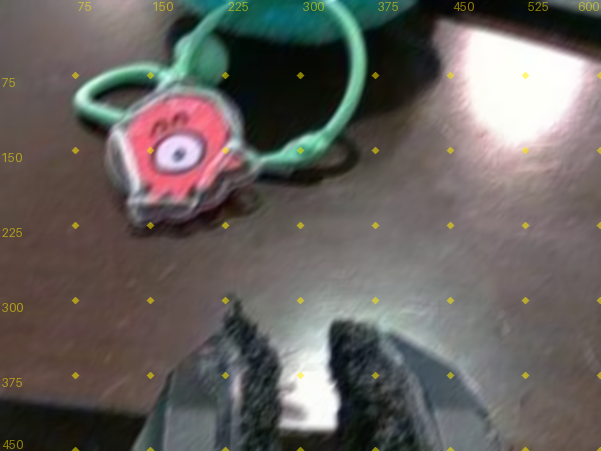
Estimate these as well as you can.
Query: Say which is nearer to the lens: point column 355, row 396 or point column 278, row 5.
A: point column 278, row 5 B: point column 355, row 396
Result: B
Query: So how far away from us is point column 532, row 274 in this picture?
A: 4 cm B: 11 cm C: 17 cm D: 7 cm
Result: C
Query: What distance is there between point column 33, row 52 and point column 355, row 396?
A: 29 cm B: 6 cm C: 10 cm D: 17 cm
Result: D
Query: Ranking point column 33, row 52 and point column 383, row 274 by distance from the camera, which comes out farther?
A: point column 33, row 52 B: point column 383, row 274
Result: A
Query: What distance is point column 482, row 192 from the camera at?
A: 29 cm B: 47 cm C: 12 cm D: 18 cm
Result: D
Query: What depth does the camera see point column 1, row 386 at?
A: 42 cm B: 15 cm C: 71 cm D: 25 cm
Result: B
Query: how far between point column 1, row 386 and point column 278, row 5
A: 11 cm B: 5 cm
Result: A
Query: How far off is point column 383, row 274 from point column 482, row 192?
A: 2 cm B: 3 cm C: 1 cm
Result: B
